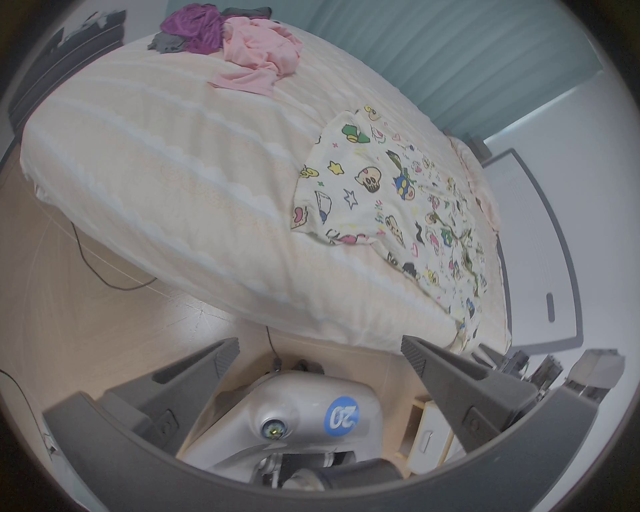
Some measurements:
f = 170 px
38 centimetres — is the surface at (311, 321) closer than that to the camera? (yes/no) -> Yes
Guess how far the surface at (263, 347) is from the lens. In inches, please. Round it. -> 19 inches
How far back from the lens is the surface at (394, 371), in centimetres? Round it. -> 68 centimetres
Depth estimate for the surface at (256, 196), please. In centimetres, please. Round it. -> 16 centimetres
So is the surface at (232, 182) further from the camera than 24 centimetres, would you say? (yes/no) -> No
